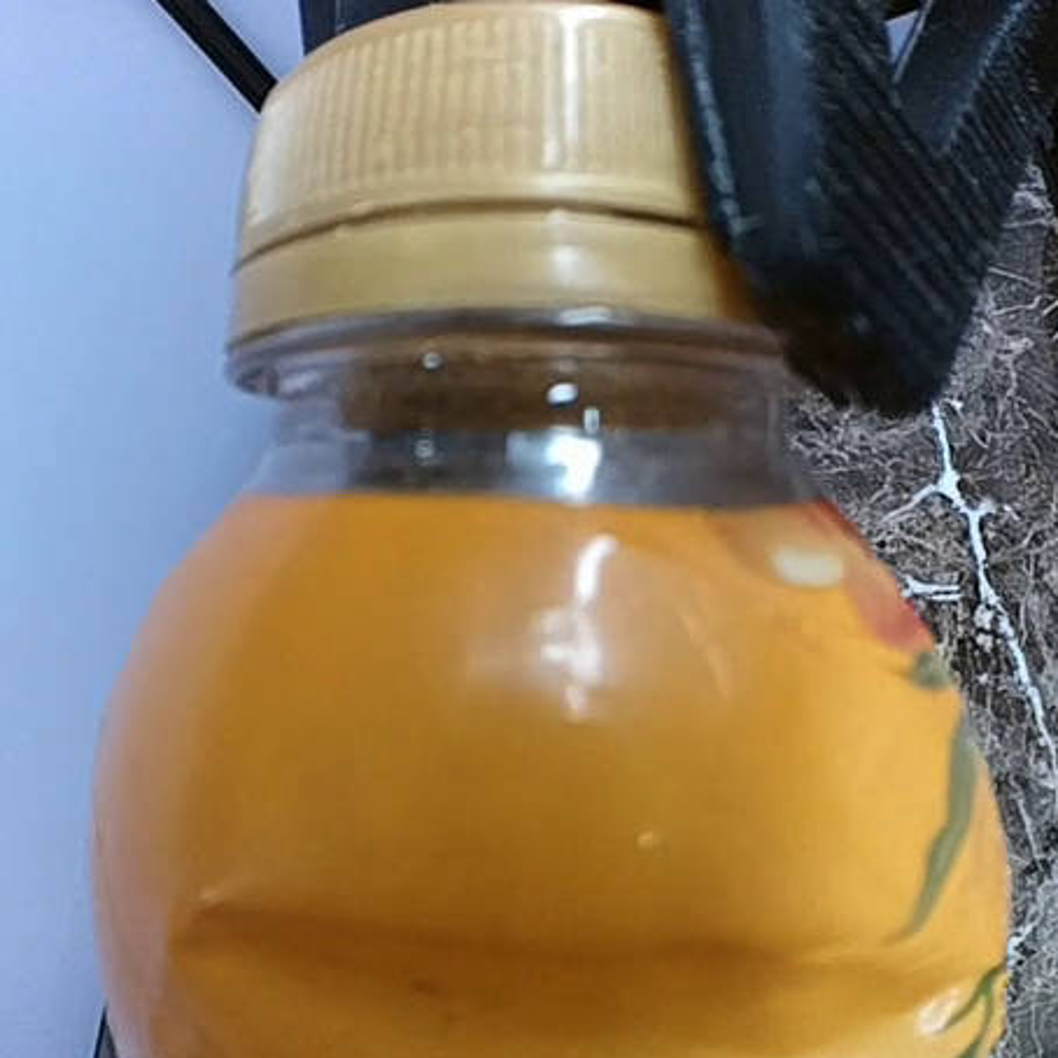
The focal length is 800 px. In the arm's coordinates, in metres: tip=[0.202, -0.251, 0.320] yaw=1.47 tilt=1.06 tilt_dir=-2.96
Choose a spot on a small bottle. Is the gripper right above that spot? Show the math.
Small bottle: at (544, 774)
Spot straight below the gripper: (834, 987)
Error right in the picture ≈ 0.026 m (measured in the arm's xy plane; from this camera angle, the point appears left of the landing spot)
Error up in the picture ≈ 0.011 m
Picture right, in the arm's axes = (cos(yaw), sin(yaw)) = (cos(1.47), sin(1.47)) = (0.101, 0.995)
Picture up, in the arm's axes = (-sin(yaw), cos(yaw)) = (-0.995, 0.101)
Move = error right · picture right + error up · picture up = 0.026 · (0.101, 0.995) + 0.011 · (-0.995, 0.101) = (-0.008, 0.027) m
New position = tip + move = (0.202, -0.251) + (-0.008, 0.027) = (0.194, -0.224) m
Distance to move = √((-0.008)² + 0.027²) = 0.028 m
Lined up (within 0.02 m)? 0.028 ≥ 0.02, so no
